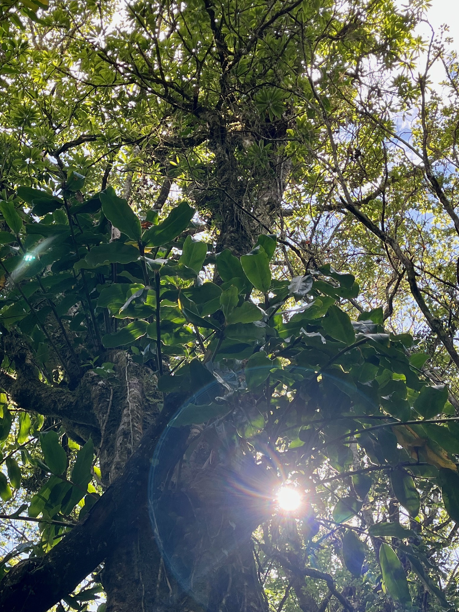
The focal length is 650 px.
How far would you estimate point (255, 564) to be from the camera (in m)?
2.26

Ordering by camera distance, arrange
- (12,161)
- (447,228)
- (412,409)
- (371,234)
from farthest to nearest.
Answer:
(447,228)
(371,234)
(12,161)
(412,409)

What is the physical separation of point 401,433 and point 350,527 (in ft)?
2.67

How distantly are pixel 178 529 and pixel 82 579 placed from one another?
366 millimetres

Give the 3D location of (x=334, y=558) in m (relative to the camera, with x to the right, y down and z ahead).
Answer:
(1.34, 3.28, 8.24)

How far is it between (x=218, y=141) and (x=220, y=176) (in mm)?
323

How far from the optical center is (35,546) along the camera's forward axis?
2.35m

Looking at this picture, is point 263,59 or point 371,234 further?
point 371,234

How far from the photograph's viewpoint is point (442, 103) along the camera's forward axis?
24.2 feet

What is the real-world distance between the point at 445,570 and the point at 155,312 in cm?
536

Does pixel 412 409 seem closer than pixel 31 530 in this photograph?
Yes

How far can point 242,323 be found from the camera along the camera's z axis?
2.04 m

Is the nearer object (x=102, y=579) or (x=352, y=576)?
(x=102, y=579)

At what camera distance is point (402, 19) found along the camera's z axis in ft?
21.0

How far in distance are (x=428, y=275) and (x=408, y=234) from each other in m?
0.57

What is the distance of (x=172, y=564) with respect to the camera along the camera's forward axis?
81.4 inches

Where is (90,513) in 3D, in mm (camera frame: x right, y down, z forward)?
(-469, 703, 2091)

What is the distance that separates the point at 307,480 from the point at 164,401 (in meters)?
0.61

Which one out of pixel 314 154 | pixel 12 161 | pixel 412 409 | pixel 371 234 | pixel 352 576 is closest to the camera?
pixel 412 409

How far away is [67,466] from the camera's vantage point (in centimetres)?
233

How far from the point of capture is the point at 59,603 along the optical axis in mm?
2361

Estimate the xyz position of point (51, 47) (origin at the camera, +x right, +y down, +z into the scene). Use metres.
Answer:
(-1.54, -2.19, 5.67)

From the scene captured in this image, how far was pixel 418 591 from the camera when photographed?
20.3 feet
